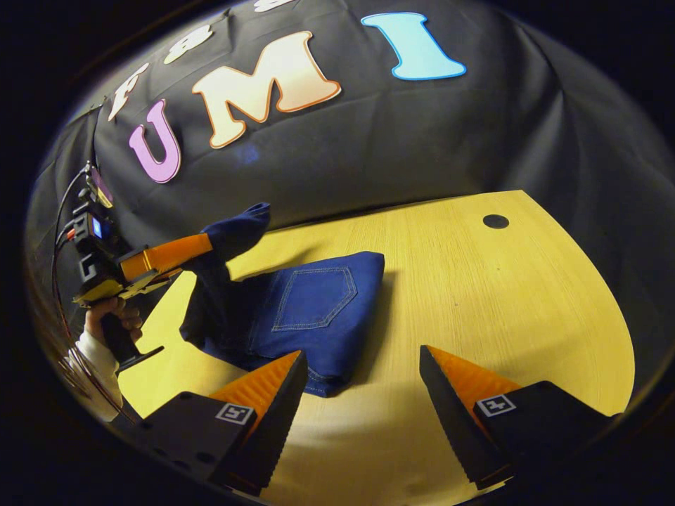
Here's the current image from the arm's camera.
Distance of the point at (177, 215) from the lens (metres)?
about 0.641 metres
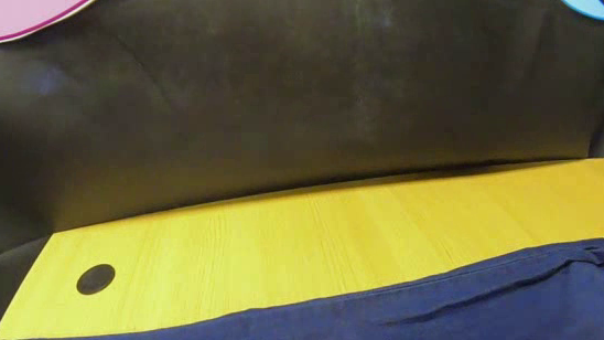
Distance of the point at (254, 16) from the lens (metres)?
about 0.349 metres
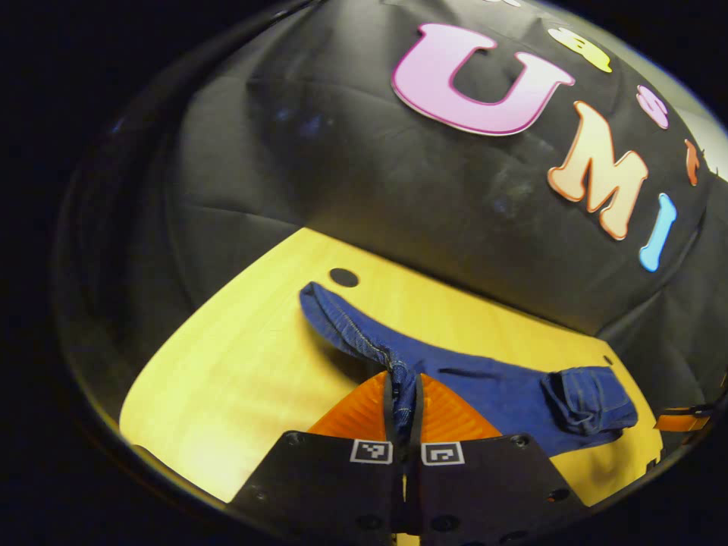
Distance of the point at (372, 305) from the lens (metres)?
about 0.353 metres
